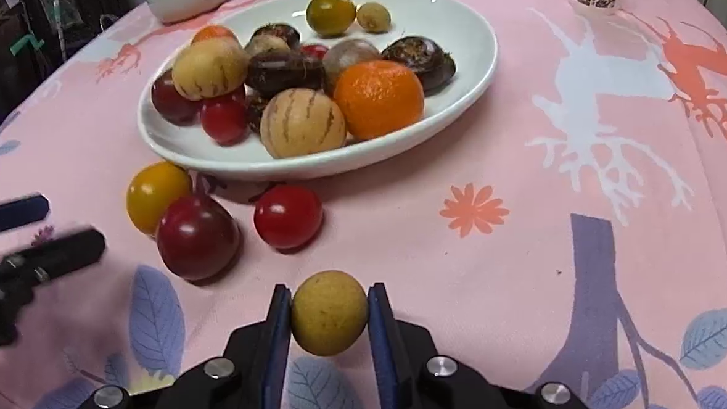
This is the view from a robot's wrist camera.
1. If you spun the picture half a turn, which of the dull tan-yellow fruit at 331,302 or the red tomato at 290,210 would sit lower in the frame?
the red tomato
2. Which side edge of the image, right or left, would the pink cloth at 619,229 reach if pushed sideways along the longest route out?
left
